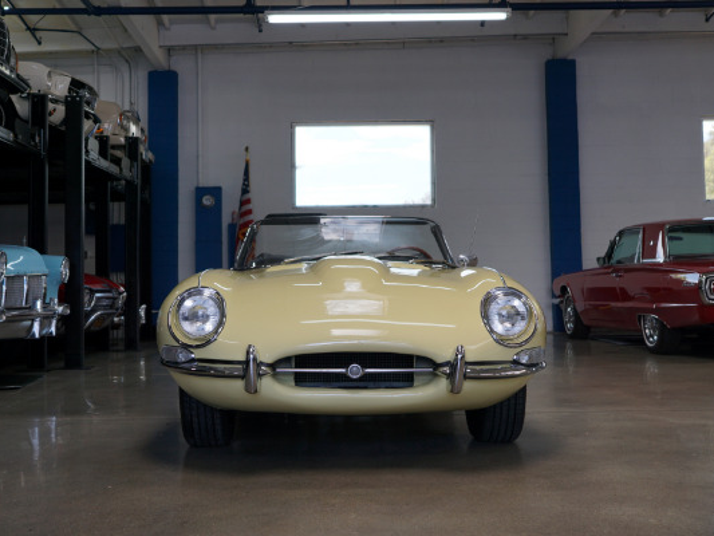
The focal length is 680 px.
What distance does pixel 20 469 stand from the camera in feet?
8.52

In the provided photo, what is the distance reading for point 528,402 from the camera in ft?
13.4

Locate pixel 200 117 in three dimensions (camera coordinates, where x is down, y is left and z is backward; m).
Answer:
(-2.44, 2.54, -10.99)

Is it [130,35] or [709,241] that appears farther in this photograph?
[130,35]

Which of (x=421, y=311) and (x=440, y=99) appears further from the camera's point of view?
(x=440, y=99)

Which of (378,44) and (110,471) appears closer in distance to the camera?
(110,471)

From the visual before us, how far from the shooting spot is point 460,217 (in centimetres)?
1098

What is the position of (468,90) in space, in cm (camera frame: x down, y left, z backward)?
(-288, -180, -1110)

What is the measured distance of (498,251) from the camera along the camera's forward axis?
11.0 m

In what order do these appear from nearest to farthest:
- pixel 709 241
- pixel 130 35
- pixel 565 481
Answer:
pixel 565 481, pixel 709 241, pixel 130 35

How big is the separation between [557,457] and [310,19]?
7239 millimetres

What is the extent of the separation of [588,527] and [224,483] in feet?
3.98

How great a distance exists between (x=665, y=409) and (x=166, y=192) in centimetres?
871

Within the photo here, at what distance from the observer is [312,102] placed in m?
11.0

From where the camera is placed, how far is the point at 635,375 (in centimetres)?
526

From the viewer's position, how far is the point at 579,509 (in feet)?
6.97

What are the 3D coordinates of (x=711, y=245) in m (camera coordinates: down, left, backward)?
(-0.25, -3.94, -7.66)

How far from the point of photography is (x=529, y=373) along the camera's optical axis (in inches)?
104

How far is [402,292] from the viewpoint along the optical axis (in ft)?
8.98

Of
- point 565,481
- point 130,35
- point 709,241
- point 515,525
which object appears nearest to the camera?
point 515,525

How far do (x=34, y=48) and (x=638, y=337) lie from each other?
33.3 feet

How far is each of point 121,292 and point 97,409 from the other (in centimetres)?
345

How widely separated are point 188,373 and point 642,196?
1010 centimetres
